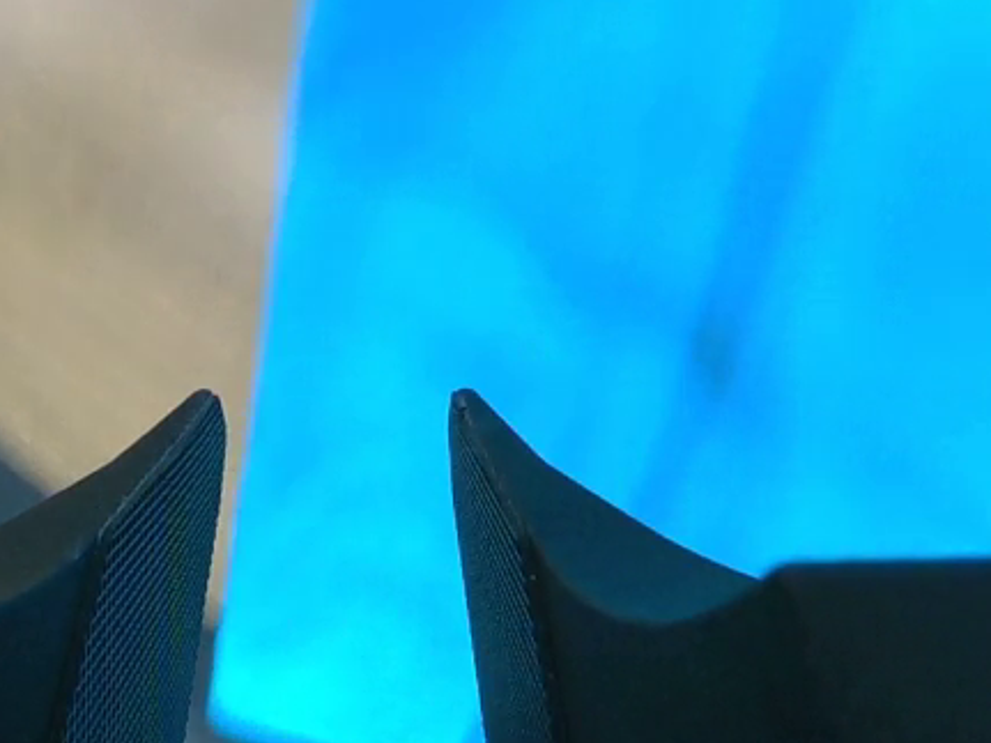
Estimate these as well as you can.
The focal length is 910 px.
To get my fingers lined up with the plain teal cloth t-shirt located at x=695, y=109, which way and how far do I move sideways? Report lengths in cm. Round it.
My estimate is 8 centimeters right.
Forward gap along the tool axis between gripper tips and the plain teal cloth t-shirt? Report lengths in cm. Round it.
It's 7 centimeters.
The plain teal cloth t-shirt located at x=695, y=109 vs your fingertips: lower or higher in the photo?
In the photo, the plain teal cloth t-shirt located at x=695, y=109 appears higher than the fingertips.
